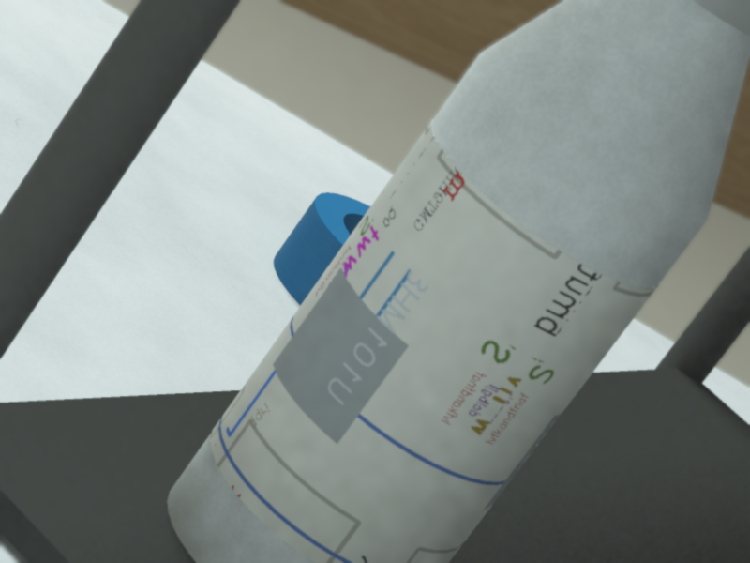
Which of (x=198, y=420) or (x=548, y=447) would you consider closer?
(x=198, y=420)

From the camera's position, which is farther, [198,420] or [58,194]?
[198,420]

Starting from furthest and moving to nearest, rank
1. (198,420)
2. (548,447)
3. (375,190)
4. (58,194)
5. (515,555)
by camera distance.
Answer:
(375,190)
(548,447)
(515,555)
(198,420)
(58,194)

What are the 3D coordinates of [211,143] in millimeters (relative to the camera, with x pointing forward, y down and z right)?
(698, -38, -44)

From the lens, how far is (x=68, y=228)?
433 mm

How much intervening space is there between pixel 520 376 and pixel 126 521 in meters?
0.076

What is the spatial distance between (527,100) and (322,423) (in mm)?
68

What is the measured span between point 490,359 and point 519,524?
0.141 m

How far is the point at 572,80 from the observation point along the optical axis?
1.421 ft

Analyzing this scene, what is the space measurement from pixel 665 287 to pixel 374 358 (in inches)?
132.45

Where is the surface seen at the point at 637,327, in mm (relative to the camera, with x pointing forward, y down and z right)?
(800, 14, 82)

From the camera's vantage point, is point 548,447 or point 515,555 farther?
point 548,447

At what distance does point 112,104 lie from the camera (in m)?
0.424

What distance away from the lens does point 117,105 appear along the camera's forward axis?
424mm

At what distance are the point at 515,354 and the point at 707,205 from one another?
4.3cm

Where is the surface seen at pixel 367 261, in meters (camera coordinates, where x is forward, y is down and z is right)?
(0.451, -0.004, -0.001)

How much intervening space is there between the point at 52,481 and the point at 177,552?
0.026 m

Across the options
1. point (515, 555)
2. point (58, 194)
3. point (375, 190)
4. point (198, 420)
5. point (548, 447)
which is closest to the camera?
point (58, 194)

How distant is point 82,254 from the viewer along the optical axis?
57.4cm

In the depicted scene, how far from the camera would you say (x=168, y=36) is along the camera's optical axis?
420mm

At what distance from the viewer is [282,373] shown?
0.459 meters

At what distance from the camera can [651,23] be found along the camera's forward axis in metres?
0.433

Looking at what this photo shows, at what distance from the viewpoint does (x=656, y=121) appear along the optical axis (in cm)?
43.2
